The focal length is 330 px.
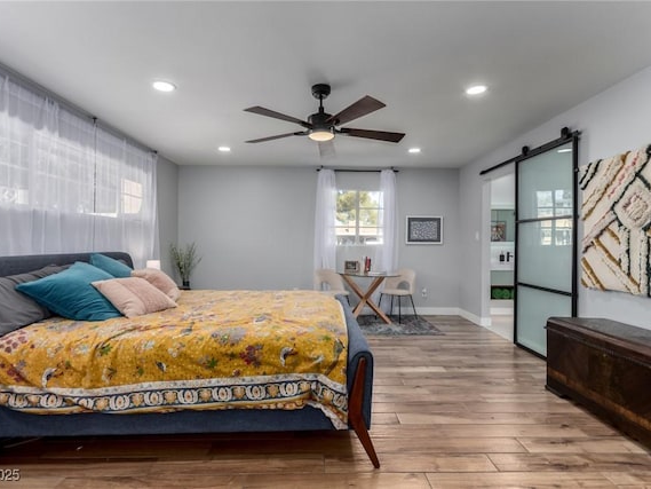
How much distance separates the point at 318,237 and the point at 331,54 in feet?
11.2

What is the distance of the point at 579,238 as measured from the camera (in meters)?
3.03

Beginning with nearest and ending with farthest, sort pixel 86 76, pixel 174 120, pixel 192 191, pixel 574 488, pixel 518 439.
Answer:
1. pixel 574 488
2. pixel 518 439
3. pixel 86 76
4. pixel 174 120
5. pixel 192 191

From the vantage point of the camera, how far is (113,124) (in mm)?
3476

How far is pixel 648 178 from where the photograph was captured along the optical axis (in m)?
2.35

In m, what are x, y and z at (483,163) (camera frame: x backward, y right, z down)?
(-4.79, 2.29, -1.18)

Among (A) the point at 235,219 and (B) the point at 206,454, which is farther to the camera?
(A) the point at 235,219

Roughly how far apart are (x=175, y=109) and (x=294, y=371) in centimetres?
269

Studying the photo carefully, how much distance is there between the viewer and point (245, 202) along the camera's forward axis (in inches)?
215

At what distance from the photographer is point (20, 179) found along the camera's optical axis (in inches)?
96.0

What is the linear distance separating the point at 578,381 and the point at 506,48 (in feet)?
7.82

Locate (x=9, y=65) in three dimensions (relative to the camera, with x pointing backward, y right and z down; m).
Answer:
(-2.32, -2.27, -1.28)

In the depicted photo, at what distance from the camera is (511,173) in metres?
4.22

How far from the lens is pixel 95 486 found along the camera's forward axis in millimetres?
1621

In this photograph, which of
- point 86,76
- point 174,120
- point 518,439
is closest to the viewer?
point 518,439

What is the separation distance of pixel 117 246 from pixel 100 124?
131cm

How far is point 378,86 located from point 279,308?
6.33 feet

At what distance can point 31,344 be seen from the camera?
1.74m

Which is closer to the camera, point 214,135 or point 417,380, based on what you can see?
point 417,380

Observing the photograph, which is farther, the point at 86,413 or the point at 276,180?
the point at 276,180

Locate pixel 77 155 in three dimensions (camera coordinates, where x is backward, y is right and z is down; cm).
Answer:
(-305, -233, -84)

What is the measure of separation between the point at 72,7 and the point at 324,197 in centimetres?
392

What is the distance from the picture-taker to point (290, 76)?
2475 millimetres
